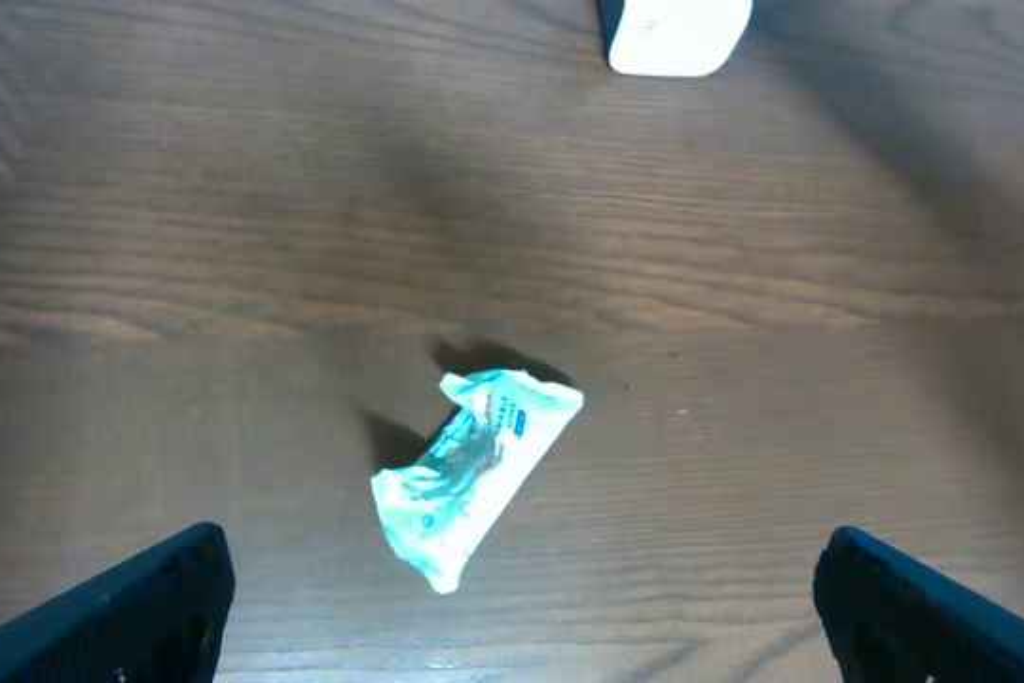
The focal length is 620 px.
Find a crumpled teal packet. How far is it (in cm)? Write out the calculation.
Pixel: (476, 471)
Edge pixels: (397, 557), (526, 372)
Size in pixels = sqrt((526 - 397)**2 + (557 - 372)**2) = 226 px
Real size ~ 11.0 cm
Depth = focal length * real size / size in pixels = 620 * 11.0 / 226 = 30.2 cm
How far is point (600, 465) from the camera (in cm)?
35.4
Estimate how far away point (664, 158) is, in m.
0.420
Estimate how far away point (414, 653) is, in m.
0.308
